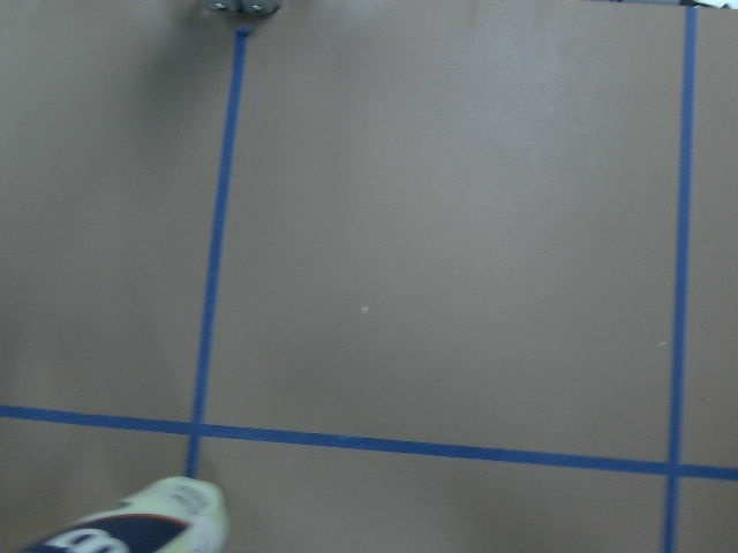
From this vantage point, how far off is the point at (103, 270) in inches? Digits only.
18.3
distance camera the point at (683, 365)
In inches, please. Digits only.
17.4
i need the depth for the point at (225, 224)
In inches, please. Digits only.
18.3
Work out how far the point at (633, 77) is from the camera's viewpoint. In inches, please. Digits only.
18.5
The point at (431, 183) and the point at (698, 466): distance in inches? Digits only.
12.6
